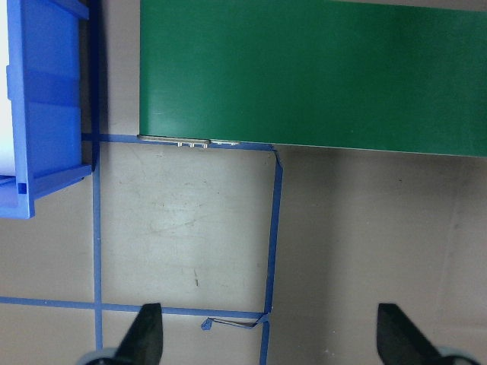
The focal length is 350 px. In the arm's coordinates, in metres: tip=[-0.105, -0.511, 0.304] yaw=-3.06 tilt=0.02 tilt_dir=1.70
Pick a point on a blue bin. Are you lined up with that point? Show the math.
Blue bin: pixel (42, 70)
Going straight down, the gripper lands at: (256, 195)
Gap right in the image ≈ -0.215 m
Gap up in the image ≈ 0.149 m
Image right, in the arm's axes = (cos(yaw), sin(yaw)) = (cos(-3.06), sin(-3.06)) = (-0.997, -0.082)
Image up, in the arm's axes = (-sin(yaw), cos(yaw)) = (0.082, -0.997)
Move = gap right × image right + gap up × image up = -0.215 × (-0.997, -0.082) + 0.149 × (0.082, -0.997) = (0.227, -0.131) m
Target = tip + move = (-0.105, -0.511) + (0.227, -0.131) = (0.122, -0.642) m
Length of the move = √(0.227² + (-0.131)²) = 0.262 m
Lined up (within 0.02 m)? 0.262 ≥ 0.02, so no
